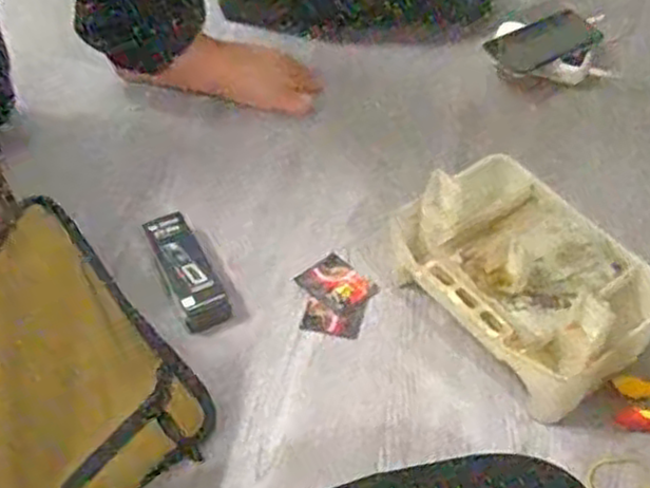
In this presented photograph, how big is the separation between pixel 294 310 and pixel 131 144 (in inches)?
12.20

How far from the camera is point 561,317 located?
65.6 centimetres

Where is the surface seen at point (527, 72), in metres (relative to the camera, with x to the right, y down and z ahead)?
(0.264, -0.222, 0.997)

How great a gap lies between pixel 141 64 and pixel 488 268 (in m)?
0.504

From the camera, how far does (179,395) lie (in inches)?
25.63

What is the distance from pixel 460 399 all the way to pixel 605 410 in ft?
0.443

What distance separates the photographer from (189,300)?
739 millimetres

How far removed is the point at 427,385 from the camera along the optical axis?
70.5 centimetres

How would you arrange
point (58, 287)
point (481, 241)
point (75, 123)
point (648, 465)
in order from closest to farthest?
point (58, 287), point (648, 465), point (481, 241), point (75, 123)

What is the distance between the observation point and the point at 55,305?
1.887ft

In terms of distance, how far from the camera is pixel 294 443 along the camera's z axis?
2.264 feet

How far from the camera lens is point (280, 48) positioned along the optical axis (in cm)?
101.8

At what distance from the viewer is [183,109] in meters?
0.958

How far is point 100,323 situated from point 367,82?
0.530 metres

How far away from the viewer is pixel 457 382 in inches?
27.56

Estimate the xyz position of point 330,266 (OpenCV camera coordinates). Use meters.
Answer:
(0.007, 0.025, 0.795)

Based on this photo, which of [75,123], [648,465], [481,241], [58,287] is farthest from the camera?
[75,123]

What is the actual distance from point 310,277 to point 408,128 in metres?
0.276

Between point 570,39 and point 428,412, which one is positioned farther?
point 570,39

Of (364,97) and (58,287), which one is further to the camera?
(364,97)

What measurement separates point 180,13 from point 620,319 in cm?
62.1

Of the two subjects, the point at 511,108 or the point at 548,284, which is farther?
the point at 511,108

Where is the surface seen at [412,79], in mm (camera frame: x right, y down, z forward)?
(115, -210, 1004)
